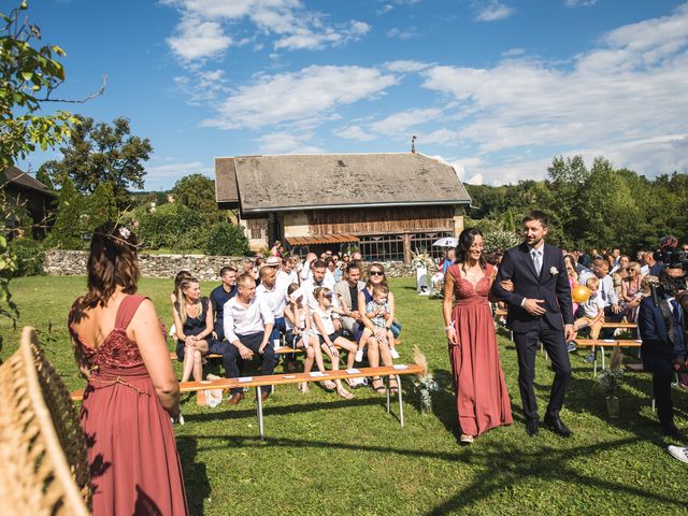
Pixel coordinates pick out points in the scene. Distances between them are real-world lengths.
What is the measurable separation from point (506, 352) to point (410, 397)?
132 inches

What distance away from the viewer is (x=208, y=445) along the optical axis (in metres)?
5.66

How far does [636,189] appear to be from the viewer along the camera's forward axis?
68000 mm

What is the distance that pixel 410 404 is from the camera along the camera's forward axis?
22.6 ft

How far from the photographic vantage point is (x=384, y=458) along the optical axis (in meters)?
5.27

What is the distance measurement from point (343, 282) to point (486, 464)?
4.62 metres

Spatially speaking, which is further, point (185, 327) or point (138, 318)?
point (185, 327)

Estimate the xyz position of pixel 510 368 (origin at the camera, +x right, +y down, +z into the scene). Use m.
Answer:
(2.82, 1.87, 8.56)

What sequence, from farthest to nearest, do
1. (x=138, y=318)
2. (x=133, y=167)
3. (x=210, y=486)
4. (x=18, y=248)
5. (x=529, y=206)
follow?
(x=529, y=206)
(x=133, y=167)
(x=210, y=486)
(x=18, y=248)
(x=138, y=318)

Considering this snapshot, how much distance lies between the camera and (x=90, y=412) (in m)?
3.03

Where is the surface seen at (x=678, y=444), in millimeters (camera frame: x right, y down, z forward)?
(3503, 1951, 5266)

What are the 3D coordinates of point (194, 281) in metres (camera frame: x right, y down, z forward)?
(-2.34, 0.36, 7.87)

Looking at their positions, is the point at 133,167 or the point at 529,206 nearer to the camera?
the point at 133,167

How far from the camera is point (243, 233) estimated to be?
32875mm

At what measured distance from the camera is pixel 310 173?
119ft

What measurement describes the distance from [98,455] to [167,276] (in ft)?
83.3

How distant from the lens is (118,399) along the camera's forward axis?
301cm

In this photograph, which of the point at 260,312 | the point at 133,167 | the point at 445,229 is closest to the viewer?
the point at 260,312

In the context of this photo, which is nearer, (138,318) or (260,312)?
(138,318)

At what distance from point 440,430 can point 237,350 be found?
10.5 ft

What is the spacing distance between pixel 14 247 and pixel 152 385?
115 cm

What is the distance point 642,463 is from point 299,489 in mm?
3346

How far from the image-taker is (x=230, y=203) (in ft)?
132
